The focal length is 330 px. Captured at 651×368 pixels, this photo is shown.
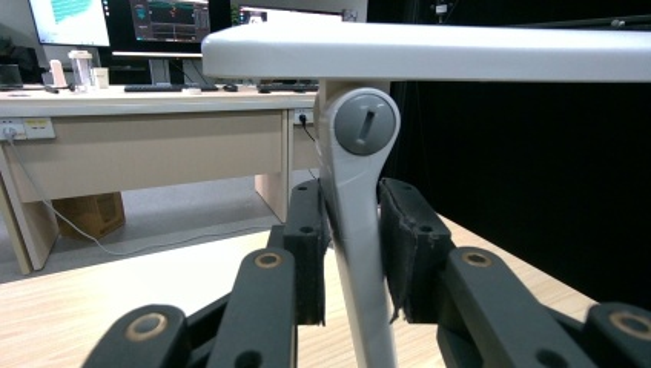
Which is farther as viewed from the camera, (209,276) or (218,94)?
(218,94)

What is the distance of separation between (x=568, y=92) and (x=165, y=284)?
47.54 inches

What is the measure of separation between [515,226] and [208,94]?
56.86 inches

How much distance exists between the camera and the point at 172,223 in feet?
6.319

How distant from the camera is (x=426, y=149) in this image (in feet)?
5.047

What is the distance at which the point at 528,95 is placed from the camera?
44.37 inches

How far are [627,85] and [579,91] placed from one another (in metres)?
0.109

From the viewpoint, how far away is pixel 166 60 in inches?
72.37

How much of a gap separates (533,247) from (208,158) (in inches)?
57.10

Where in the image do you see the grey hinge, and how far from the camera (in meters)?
[366,121], 0.076 meters

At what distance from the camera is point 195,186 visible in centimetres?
245.6

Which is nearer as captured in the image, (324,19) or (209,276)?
(209,276)

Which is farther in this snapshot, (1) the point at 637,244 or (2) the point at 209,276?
(1) the point at 637,244

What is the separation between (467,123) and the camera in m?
1.337

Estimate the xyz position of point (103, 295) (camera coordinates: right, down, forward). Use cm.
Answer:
(-28.9, 14.5, 43.1)

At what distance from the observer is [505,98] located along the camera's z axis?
3.919ft

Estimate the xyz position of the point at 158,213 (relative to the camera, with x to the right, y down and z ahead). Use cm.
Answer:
(-101.3, 18.1, 202.3)

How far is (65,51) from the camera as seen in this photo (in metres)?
3.605
